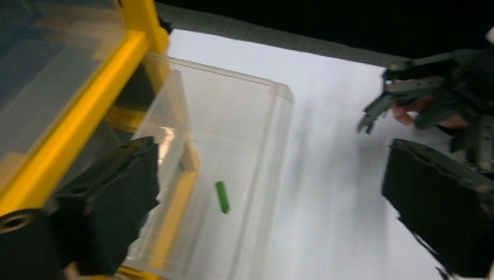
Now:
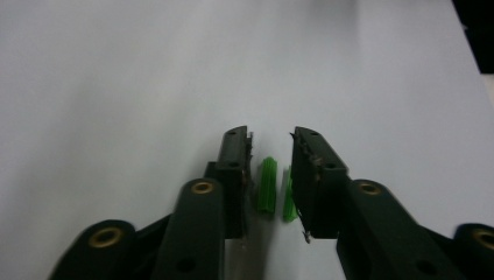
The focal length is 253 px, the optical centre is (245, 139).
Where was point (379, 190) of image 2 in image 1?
on the gripper
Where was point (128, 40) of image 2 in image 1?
[265, 269]
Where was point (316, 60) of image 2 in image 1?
[364, 267]
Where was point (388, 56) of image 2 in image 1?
[411, 255]
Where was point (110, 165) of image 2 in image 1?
out of view
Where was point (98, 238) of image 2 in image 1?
on the gripper
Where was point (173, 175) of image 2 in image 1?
out of view
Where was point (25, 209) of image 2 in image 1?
out of view
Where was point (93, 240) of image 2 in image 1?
on the gripper
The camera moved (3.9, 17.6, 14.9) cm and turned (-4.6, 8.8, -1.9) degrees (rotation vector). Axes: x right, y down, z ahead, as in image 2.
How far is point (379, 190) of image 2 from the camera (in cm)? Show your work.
Same point in image 1: it moves with the camera, so can't triangulate
Depth by eye ≈ 6.9 cm
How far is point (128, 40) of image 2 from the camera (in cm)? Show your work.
Same point in image 1: (265, 269)
Lens distortion: small
Without the rotation = (265, 269) rotated by (4.6, -8.8, 1.9) degrees = (222, 244)
Disparity in y = 244 - 40 = 204 px
Pixels from centre = 244 - 139 = 105 px
Depth = (focal length × move down - pixels from centre × move ahead) / disparity = (253 × 17.6 - 105 × 14.9) / 204 = (4452.8 - 1564.5) / 204 = 2888.3 / 204 = 14.2 cm
